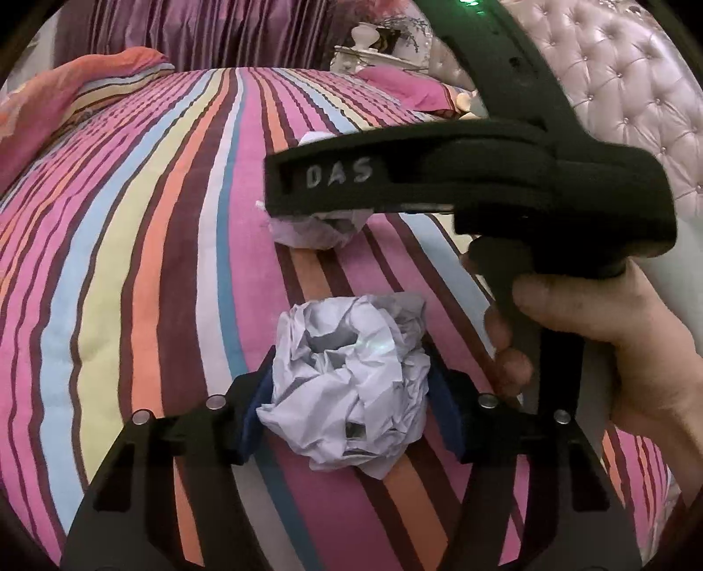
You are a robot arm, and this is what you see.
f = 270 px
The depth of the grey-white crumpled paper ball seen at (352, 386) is 7.5 centimetres.
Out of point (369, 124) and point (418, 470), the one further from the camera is point (369, 124).
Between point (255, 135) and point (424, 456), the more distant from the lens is point (255, 135).
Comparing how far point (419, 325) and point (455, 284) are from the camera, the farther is point (455, 284).
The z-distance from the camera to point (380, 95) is 63.6 centimetres.
